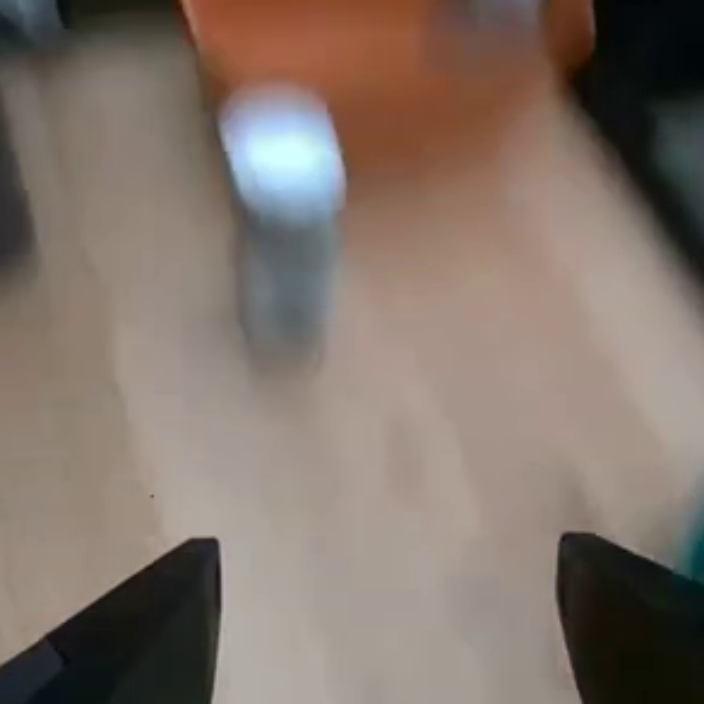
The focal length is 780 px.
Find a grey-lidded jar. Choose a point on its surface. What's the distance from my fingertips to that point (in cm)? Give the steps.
Where the fingertips would meet: pixel (388, 566), depth: about 10.9 cm
Grey-lidded jar: pixel (277, 128), depth: about 29.9 cm
Ahead = object depth - fingertip depth = 29.9 - 10.9 = 19.0 cm
Right of the fingertips: about -2.4 cm
Down from the fingertips: about -13.6 cm
Total distance = sqrt(ahead^2 + right^2 + down^2) = sqrt(19.0^2 + (-2.4)^2 + (-13.6)^2) = 23.5 cm
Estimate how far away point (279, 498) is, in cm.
34.7
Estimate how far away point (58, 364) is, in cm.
37.0
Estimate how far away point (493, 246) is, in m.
0.41
